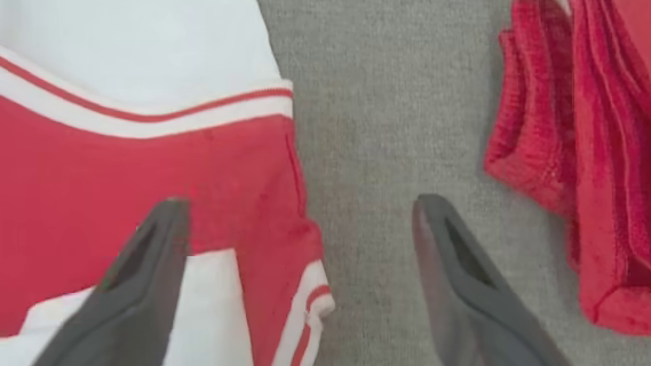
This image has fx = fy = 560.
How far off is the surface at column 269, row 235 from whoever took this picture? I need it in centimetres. ~20.1 centimetres
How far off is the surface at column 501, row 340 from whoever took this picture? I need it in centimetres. ~7.6 centimetres
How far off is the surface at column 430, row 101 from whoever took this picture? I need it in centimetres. ~23.8 centimetres
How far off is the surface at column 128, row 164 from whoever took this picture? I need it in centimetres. ~21.8 centimetres
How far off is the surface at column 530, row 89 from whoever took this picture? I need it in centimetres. ~20.9 centimetres
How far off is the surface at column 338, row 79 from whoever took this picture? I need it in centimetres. ~23.9 centimetres
